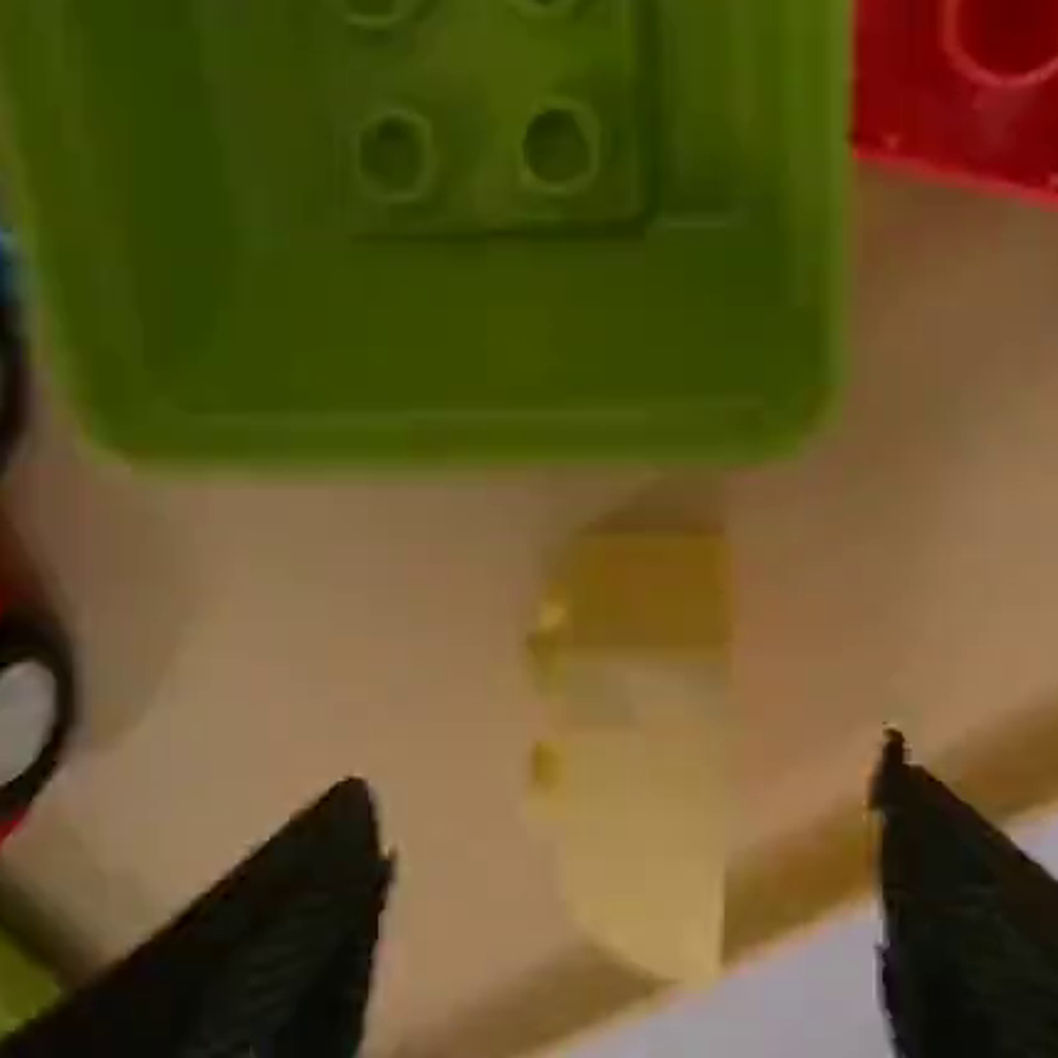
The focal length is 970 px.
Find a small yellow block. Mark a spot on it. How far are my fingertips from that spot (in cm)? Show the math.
Where the fingertips would meet: pixel (631, 824), depth ~ 9.5 cm
Small yellow block: pixel (646, 737), depth ~ 10.9 cm
Ahead = object depth - fingertip depth = 10.9 - 9.5 = 1.4 cm
Right of the fingertips ~ 0.2 cm
Down from the fingertips ~ -0.5 cm
Distance = sqrt(ahead**2 + right**2 + down**2) = sqrt(1.4**2 + 0.2**2 + (-0.5)**2) = 1.5 cm
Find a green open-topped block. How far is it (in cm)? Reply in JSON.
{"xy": [480, 344], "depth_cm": 8.7}
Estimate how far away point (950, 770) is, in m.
0.14
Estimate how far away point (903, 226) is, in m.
0.12
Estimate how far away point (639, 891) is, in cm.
11.6
